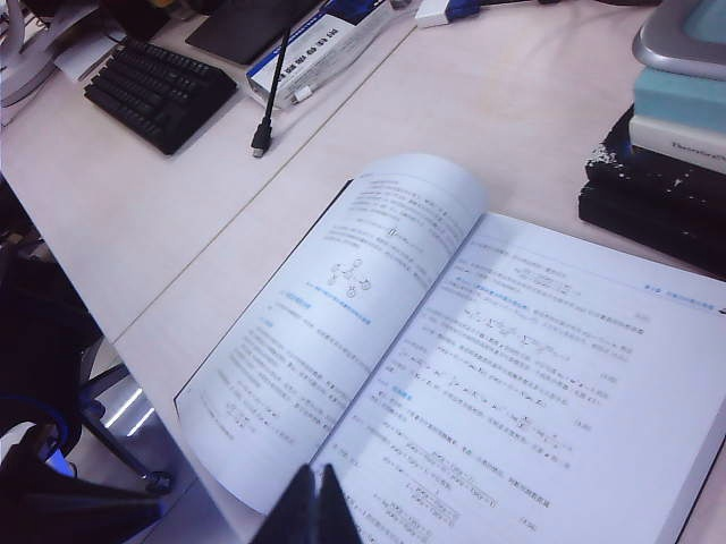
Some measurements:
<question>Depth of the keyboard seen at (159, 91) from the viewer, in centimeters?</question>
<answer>Roughly 75 centimetres from the viewpoint.</answer>
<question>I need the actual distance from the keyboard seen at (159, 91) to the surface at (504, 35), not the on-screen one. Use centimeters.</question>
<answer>Just about 49 centimetres.</answer>
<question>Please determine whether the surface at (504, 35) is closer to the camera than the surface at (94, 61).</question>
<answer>Yes</answer>
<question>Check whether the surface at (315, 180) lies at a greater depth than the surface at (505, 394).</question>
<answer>Yes</answer>
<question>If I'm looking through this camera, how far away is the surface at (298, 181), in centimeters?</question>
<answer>55 centimetres or so.</answer>
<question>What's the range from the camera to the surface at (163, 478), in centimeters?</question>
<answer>131 centimetres or so.</answer>
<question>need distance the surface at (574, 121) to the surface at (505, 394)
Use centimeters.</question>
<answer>roughly 25 centimetres</answer>
